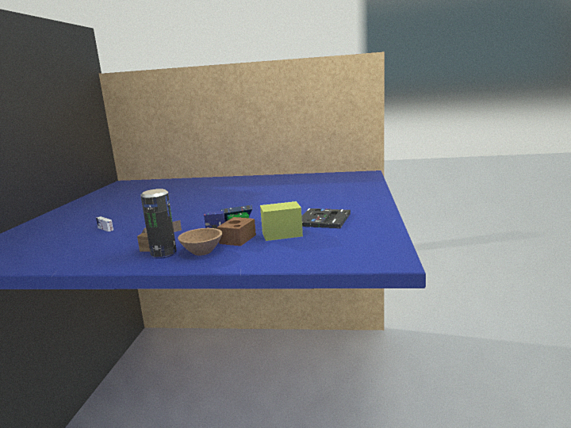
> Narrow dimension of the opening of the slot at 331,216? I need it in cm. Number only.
1.8
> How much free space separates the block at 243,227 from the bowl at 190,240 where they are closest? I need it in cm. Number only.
0.6
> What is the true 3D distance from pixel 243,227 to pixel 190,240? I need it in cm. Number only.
11.3
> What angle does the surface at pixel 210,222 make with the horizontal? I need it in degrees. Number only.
90
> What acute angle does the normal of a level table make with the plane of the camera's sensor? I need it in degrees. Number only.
17
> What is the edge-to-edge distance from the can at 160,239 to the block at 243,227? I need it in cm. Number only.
9.0
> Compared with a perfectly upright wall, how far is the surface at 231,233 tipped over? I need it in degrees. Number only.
0
